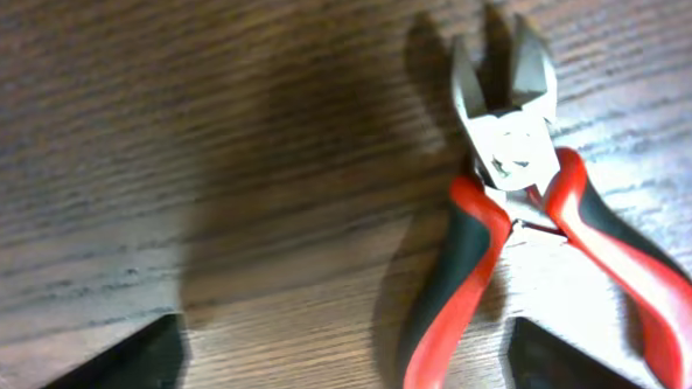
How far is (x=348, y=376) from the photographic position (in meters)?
0.110

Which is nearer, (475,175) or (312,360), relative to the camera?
(475,175)

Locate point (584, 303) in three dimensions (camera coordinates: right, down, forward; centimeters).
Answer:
(6.2, 2.8, 9.9)

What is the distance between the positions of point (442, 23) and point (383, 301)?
0.216 ft

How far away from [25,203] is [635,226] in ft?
0.461

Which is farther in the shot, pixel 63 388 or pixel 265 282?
pixel 265 282

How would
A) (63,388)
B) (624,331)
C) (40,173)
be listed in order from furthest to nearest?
(624,331) > (40,173) > (63,388)

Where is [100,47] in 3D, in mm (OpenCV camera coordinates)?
(-46, -28, 70)

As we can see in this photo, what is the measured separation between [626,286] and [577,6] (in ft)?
0.197

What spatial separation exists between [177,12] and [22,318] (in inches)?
3.62

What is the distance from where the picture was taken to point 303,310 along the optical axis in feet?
0.323

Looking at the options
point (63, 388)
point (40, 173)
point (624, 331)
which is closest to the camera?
point (63, 388)

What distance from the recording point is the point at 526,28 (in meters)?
0.068

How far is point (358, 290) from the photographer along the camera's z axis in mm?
96

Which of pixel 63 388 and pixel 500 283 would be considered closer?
pixel 63 388

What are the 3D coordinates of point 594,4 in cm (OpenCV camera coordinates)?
(4.5, -3.4, 6.8)

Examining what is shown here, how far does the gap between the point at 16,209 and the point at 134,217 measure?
0.088ft

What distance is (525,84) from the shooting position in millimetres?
68

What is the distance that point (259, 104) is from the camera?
0.075m

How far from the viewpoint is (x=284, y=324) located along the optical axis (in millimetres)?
100

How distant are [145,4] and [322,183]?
0.154ft

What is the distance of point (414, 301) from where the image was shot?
0.097 metres

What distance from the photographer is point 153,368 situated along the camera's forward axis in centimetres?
7.8
